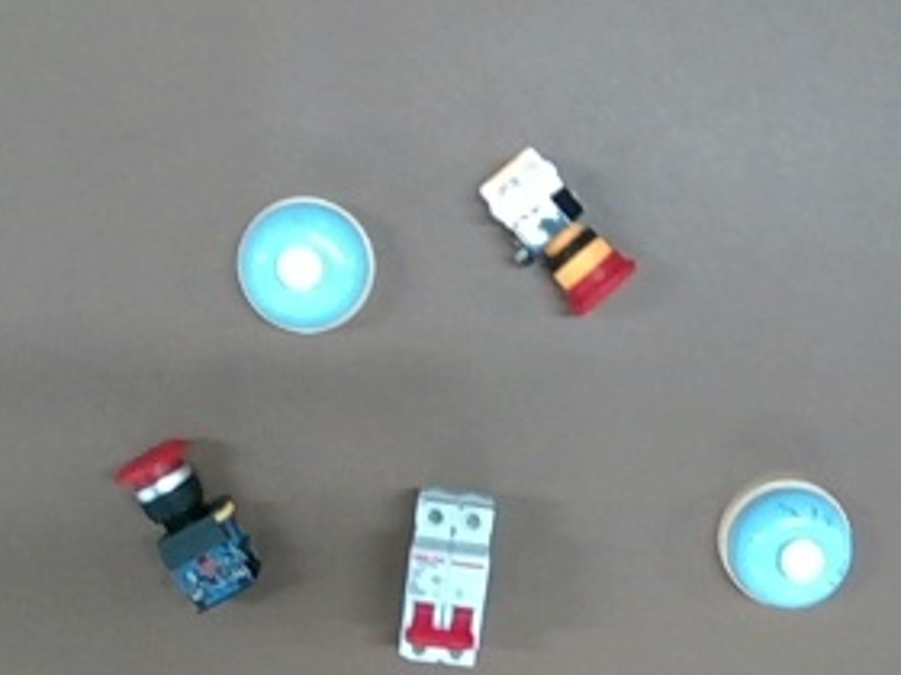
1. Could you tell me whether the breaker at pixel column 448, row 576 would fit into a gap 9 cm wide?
Yes.
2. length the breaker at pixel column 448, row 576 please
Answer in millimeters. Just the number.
77
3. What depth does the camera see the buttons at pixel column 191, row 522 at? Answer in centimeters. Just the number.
59.2
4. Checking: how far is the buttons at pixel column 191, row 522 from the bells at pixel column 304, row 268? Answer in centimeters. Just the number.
13.6
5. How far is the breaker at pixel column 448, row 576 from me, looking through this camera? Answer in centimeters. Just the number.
55.8
